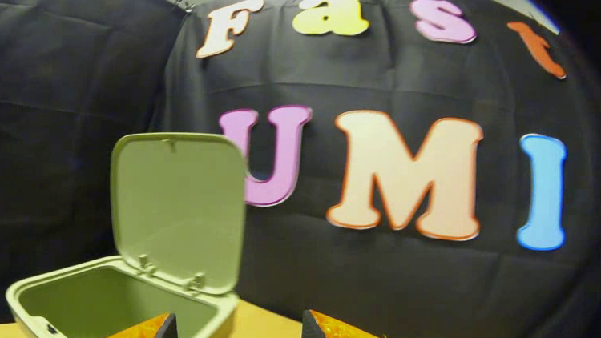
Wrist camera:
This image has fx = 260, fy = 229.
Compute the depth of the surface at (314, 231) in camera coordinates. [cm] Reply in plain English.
It's roughly 64.3 centimeters from the lens.
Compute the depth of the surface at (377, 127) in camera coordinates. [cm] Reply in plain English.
It's roughly 61.0 centimeters from the lens.
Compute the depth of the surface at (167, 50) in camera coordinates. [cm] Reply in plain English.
It's roughly 87.1 centimeters from the lens.
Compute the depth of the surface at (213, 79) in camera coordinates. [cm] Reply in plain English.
It's roughly 85.6 centimeters from the lens.
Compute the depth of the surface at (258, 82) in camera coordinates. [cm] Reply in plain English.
It's roughly 77.0 centimeters from the lens.
